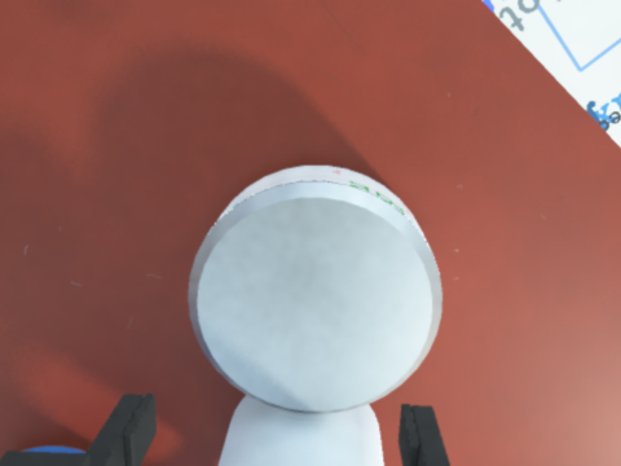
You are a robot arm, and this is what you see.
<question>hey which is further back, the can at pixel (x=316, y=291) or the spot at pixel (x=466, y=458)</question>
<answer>The spot at pixel (x=466, y=458) lies farther out.</answer>
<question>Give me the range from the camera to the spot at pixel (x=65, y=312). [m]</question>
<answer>Around 0.224 meters.</answer>
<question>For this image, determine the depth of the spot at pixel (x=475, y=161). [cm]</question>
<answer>The depth is 19.8 centimeters.</answer>
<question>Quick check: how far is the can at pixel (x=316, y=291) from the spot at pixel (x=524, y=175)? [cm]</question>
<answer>Roughly 8.9 centimeters in a straight line.</answer>
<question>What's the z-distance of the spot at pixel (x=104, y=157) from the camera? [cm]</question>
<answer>Looks like 20.3 centimeters.</answer>
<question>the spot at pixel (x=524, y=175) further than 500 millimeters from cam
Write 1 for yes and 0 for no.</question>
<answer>0</answer>
